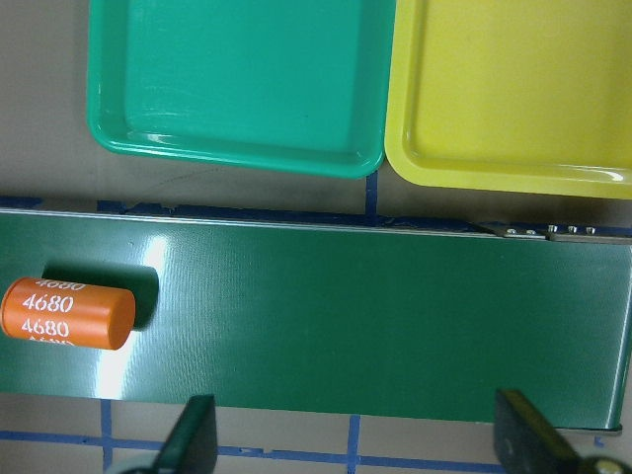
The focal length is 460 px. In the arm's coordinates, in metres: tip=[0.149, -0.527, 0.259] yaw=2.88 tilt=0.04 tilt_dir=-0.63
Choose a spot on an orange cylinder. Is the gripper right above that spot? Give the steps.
Orange cylinder: pixel (42, 310)
Spot straight below the gripper: (343, 289)
Error right in the image ≈ -0.215 m
Error up in the image ≈ -0.006 m
Image right, in the arm's axes = (cos(yaw), sin(yaw)) = (cos(2.88), sin(2.88)) = (-0.966, 0.259)
Image up, in the arm's axes = (-sin(yaw), cos(yaw)) = (-0.259, -0.966)
Move = error right × image right + error up × image up = -0.215 × (-0.966, 0.259) + (-0.006) × (-0.259, -0.966) = (0.209, -0.050) m
Target = tip + move = (0.149, -0.527) + (0.209, -0.050) = (0.358, -0.577) m
Length of the move = √(0.209² + (-0.050)²) = 0.215 m
Lined up (within 0.02 m)? 0.215 ≥ 0.02, so no
